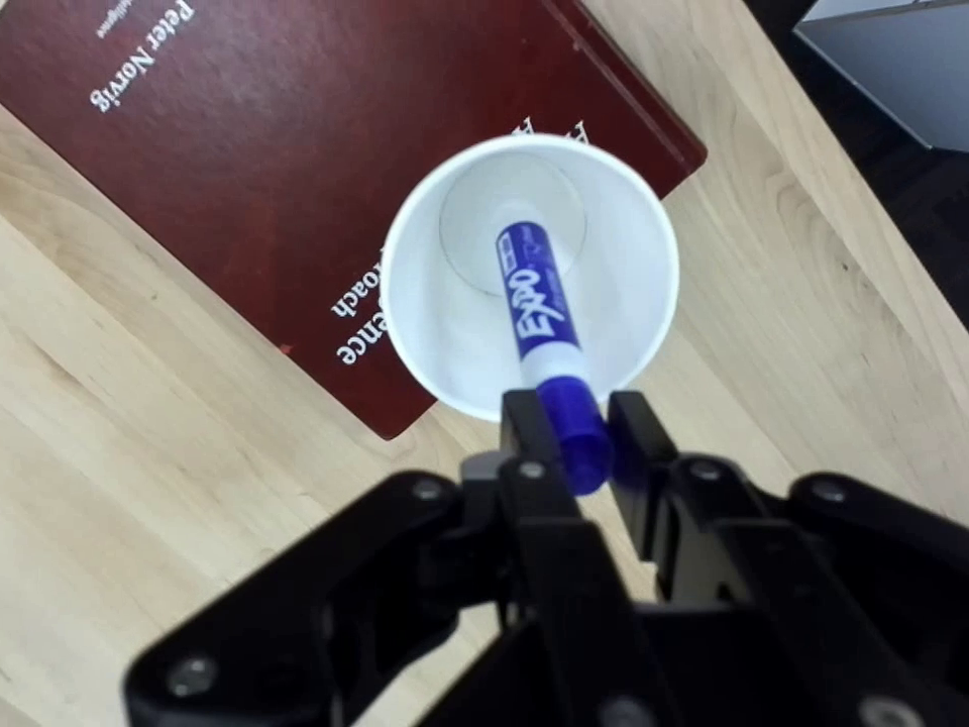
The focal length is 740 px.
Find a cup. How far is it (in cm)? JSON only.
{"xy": [535, 178], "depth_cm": 26.7}
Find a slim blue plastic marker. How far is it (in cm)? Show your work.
Position in the image: (553, 361)
Opposite edges: (521, 367), (580, 349)
Size in the image = √((580 − 521)² + (367 − 349)²) = 62 px
True size ≈ 1.6 cm
Distance = focal length × true size ÷ size in the image = 740 × 1.6 ÷ 62 = 19.1 cm
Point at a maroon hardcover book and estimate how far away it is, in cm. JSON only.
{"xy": [257, 117], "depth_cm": 30.7}
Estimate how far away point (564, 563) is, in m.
0.10
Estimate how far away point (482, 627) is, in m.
0.46
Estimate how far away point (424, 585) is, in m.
0.12
